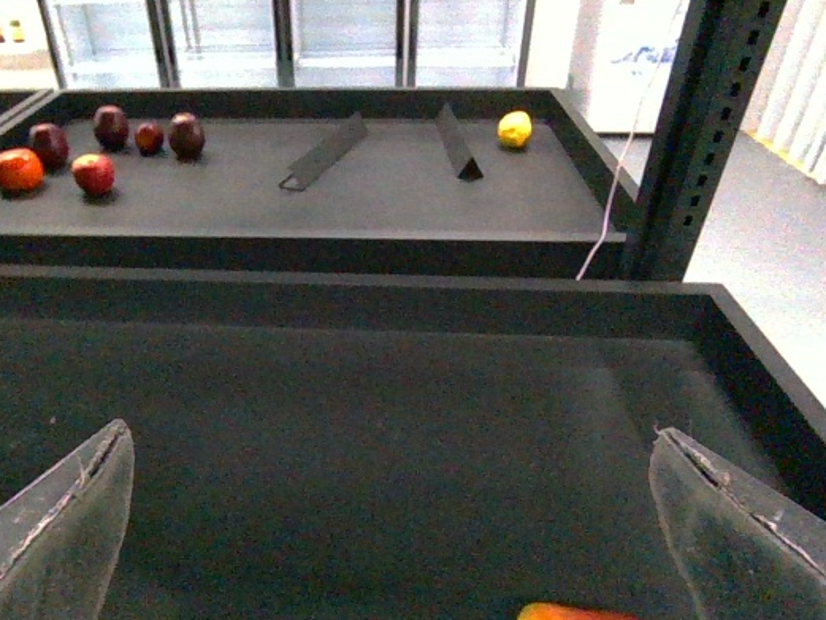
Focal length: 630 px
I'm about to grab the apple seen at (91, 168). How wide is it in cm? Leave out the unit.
7.1
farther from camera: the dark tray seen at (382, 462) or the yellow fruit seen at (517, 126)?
yellow fruit
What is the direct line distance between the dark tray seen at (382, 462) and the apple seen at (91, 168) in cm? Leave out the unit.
80.3
